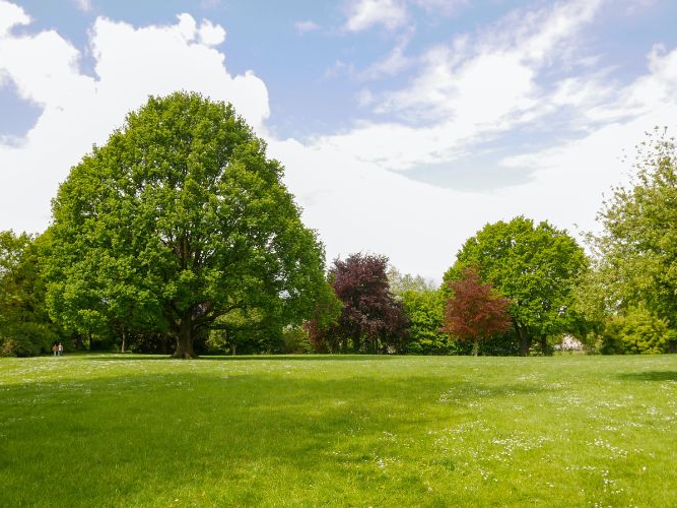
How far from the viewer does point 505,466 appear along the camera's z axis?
34.3 feet

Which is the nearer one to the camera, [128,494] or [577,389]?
[128,494]

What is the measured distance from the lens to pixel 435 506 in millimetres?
8623

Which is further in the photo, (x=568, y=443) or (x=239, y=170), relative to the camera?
(x=239, y=170)

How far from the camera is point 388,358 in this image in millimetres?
50986

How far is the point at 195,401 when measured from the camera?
1788 centimetres

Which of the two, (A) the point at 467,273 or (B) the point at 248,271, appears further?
(A) the point at 467,273

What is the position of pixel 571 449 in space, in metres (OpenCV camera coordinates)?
(5.98, 5.00, 11.54)

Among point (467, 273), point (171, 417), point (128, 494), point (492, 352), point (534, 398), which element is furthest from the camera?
point (492, 352)

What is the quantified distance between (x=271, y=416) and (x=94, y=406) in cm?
653

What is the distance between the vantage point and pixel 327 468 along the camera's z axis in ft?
34.3

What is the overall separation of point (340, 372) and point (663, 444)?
19.6 metres

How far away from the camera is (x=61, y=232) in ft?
140

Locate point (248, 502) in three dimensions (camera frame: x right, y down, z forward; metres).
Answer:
(-1.71, 4.72, 8.74)

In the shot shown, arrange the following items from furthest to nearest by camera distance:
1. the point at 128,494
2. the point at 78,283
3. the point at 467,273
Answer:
the point at 467,273
the point at 78,283
the point at 128,494

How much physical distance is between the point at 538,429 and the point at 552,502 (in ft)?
17.3

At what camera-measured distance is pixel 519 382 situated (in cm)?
2476

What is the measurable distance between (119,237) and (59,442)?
3049cm

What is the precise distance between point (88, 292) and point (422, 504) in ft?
124

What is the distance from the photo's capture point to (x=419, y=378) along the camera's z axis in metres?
26.9

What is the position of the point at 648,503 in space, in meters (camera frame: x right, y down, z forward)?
(5.88, 4.74, 8.52)

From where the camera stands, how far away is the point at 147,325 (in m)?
45.0

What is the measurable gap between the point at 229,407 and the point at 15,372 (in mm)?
20083
